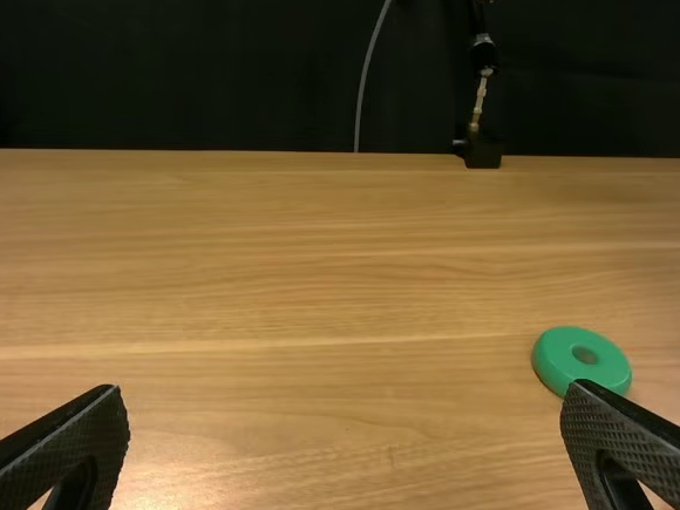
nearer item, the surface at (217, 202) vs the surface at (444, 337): surface at (444, 337)
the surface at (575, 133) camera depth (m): 0.73
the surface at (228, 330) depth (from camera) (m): 0.32
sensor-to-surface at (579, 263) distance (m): 0.42
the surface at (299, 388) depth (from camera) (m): 0.28
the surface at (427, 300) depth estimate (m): 0.36
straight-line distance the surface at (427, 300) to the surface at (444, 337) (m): 0.04
